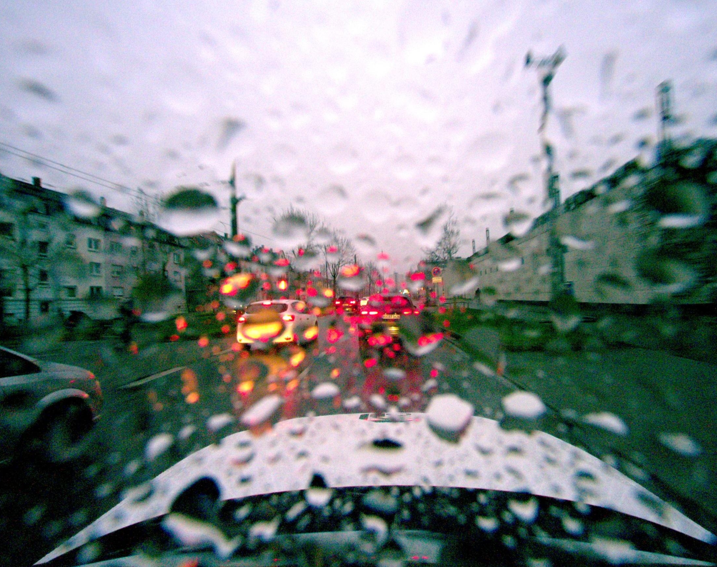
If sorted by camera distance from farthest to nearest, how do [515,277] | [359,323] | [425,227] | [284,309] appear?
[515,277] > [425,227] > [284,309] > [359,323]

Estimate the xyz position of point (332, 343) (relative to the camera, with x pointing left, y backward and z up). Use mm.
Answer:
(671, -8441, -1558)

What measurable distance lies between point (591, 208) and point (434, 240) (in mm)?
8419

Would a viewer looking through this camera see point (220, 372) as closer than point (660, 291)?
Yes

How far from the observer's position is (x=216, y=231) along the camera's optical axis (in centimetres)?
1788

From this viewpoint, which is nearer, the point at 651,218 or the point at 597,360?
the point at 597,360

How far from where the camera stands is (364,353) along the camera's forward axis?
8302mm

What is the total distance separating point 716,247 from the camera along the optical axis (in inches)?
435

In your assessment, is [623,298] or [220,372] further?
[623,298]

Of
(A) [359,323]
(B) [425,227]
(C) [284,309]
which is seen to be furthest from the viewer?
(B) [425,227]

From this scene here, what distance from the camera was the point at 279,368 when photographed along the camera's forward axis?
28.8ft

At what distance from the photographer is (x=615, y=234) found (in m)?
14.3

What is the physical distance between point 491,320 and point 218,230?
48.1 feet

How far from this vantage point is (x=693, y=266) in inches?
439

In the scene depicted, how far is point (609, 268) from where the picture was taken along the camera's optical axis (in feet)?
48.5

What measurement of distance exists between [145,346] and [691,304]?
788 inches

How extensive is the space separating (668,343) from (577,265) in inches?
508

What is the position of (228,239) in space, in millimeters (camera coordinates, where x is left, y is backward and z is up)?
(7129, -18268, 2388)

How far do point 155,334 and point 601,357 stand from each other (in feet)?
52.7

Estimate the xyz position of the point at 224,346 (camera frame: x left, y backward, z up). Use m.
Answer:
(3.63, -8.88, -1.70)

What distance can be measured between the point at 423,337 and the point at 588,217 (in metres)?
14.2

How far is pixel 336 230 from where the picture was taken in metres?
36.8

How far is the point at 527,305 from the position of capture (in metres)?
23.8
